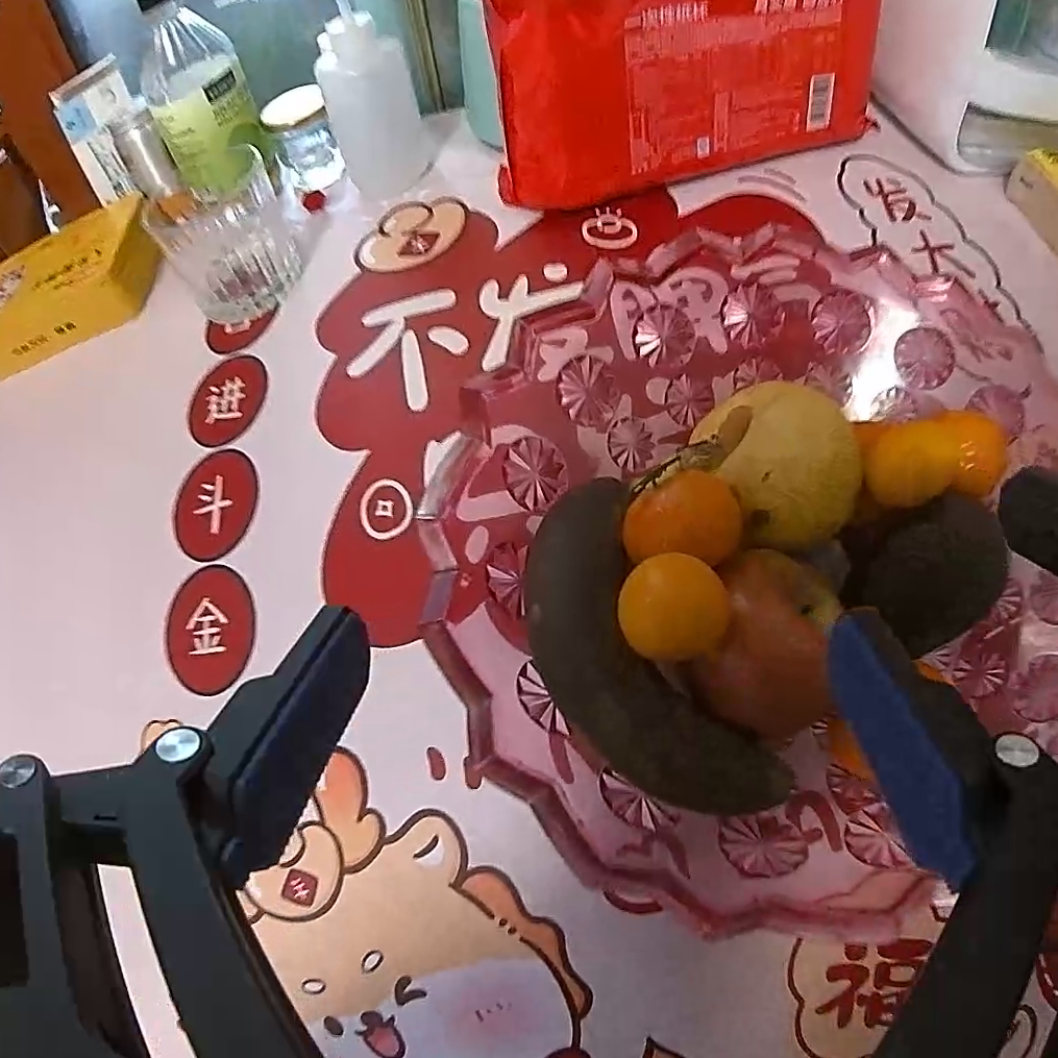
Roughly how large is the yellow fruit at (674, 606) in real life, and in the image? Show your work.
Actual span ≈ 3.1 cm
Opposite edges: (674, 554), (674, 661)
Apparent span = 661 - 554 = 107 px
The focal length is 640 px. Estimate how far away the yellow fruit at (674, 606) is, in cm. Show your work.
Distance = focal length * actual span / apparent span = 640 * 3.1 / 107 = 18.5 cm
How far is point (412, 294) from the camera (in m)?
0.36
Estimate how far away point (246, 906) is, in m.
0.19
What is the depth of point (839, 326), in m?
0.28
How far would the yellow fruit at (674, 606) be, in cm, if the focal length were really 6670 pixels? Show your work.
Distance = focal length * actual span / apparent span = 6670 * 3.1 / 107 = 193.2 cm
